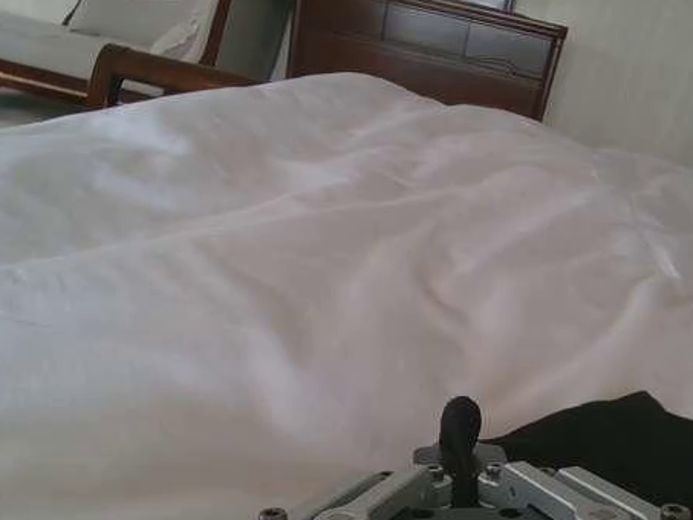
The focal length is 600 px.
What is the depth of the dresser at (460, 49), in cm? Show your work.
Real size ~ 113.6 cm
Opposite edges: (295, 22), (556, 66)
Apparent size = sqrt((556 - 295)**2 + (66 - 22)**2) = 265 px
Depth = focal length * real size / apparent size = 600 * 113.6 / 265 = 257.2 cm
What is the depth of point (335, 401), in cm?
23.1
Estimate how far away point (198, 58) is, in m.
2.422
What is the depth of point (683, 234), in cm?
56.3
